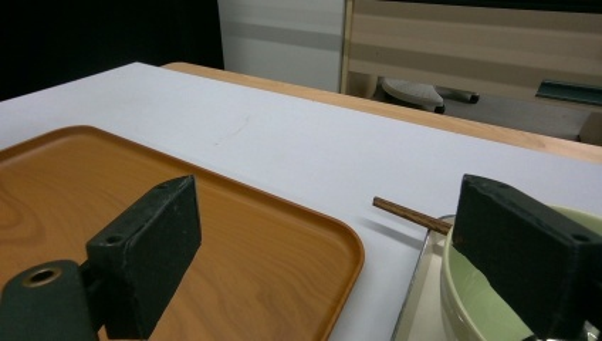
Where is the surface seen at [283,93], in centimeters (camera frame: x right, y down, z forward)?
(-2.9, -13.3, 53.2)

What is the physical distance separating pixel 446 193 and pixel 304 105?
236mm

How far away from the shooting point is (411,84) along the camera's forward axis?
1.897m

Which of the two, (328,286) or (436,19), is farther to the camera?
(436,19)

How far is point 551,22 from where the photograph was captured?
1021 millimetres

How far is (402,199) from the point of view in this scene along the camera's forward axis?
0.277 meters

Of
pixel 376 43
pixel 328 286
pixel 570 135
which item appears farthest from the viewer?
pixel 570 135

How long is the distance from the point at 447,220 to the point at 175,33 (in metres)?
1.470

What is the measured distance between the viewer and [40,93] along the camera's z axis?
48.7 centimetres

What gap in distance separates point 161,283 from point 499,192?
0.090 m

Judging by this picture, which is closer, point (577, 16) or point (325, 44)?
point (577, 16)

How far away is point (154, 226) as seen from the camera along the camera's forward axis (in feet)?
0.225

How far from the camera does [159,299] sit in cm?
7.0

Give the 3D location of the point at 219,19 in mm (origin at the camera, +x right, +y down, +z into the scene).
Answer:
(-408, -764, 1551)

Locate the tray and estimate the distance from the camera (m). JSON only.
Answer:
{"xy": [234, 242], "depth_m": 0.233}

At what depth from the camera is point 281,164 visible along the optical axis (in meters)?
0.323

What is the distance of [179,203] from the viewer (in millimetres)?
81

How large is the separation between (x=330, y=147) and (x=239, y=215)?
0.142 metres

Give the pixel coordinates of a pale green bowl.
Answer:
(464, 299)
